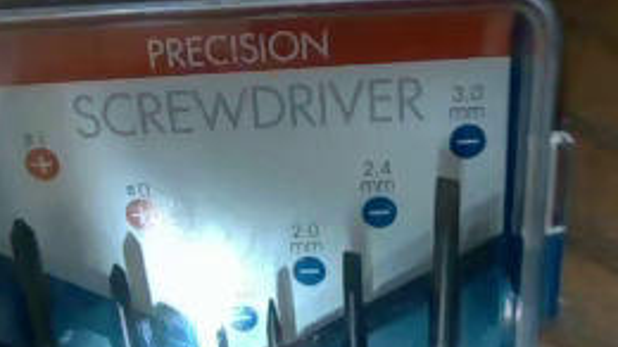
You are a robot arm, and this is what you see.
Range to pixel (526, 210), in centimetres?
About 9.4cm.
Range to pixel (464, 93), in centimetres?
About 9.1cm.
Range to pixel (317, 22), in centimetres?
About 8.7cm.
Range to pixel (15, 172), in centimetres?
About 9.4cm.
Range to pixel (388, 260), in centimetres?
About 9.7cm.
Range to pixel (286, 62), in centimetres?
About 9.0cm.
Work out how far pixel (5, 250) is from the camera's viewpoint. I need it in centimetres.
About 9.6cm.
